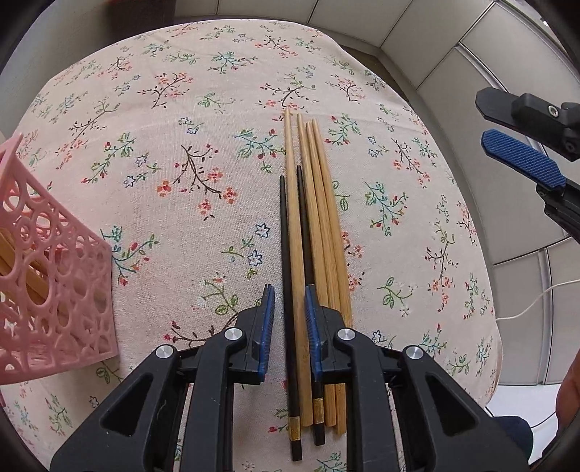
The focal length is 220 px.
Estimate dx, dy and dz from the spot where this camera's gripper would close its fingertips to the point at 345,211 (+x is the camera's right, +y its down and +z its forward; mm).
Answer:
(41, -54, 28)

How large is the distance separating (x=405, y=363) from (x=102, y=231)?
0.176 metres

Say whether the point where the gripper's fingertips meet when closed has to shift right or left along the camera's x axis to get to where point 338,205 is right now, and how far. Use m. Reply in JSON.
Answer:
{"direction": "right", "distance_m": 0.035}

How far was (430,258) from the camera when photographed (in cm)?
17.0

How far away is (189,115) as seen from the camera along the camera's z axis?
0.149 m

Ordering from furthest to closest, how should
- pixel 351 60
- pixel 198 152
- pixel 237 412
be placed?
pixel 351 60, pixel 198 152, pixel 237 412

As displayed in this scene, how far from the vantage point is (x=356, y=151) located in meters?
0.182

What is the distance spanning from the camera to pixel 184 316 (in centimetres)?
11.1

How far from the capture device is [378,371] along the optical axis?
0.058 metres

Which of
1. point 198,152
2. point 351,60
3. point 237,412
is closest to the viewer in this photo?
point 237,412

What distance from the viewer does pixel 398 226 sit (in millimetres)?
170

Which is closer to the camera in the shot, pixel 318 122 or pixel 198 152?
pixel 198 152

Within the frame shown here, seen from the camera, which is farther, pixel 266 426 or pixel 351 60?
pixel 351 60

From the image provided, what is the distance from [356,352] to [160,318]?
0.104 metres

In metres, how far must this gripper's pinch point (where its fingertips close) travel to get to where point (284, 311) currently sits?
0.010

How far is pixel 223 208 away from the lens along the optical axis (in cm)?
13.6

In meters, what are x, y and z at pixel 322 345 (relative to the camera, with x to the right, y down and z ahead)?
(0.012, 0.039, 0.075)

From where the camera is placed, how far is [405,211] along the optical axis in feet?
0.581

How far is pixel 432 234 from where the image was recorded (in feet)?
0.590

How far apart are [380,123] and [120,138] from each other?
25.4cm

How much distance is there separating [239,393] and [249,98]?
0.225 metres

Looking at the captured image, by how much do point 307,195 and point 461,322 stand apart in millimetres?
195

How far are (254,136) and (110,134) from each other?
0.126 m

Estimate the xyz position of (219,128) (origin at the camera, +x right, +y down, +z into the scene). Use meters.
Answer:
(-0.055, -0.084, 0.152)

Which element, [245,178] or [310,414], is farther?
[245,178]

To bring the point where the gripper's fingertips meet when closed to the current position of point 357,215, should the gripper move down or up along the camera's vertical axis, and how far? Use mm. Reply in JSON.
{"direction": "up", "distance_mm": 51}

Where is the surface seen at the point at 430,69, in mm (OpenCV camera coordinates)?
(554, -661, 556)
